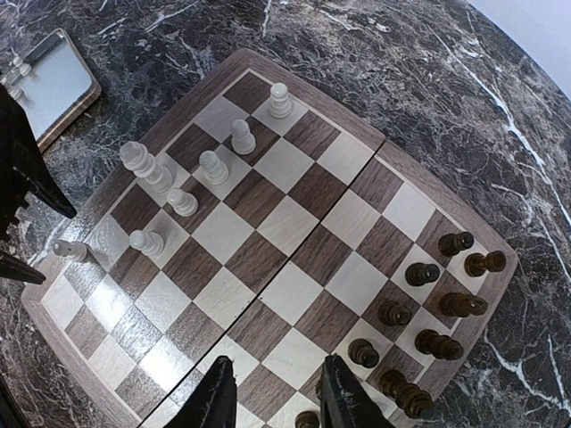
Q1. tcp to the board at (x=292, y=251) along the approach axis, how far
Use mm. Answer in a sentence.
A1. The forward distance from the fingertips along the gripper's pointing direction to the board at (x=292, y=251) is 100 millimetres.

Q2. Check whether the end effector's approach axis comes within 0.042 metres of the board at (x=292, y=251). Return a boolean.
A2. True

